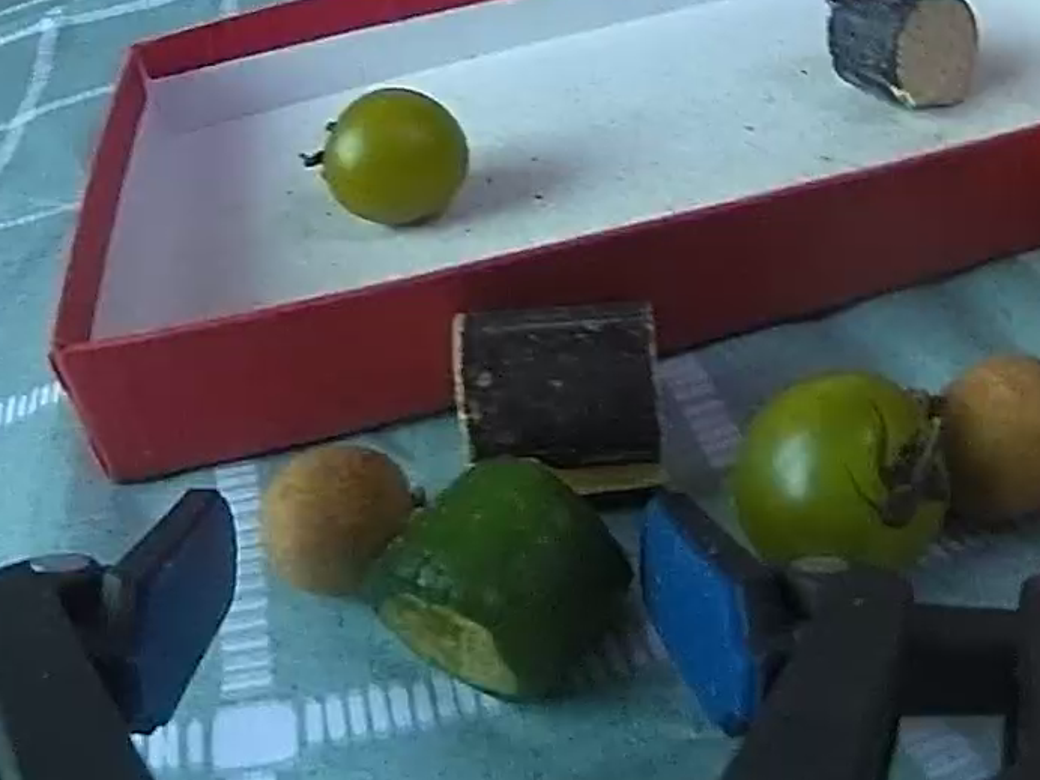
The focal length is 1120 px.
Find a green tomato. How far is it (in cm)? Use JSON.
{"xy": [396, 158], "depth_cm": 27.5}
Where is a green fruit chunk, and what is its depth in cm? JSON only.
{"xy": [505, 594], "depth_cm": 14.1}
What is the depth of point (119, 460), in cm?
21.6
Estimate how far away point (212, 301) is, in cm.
27.5
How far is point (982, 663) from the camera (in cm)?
8.5
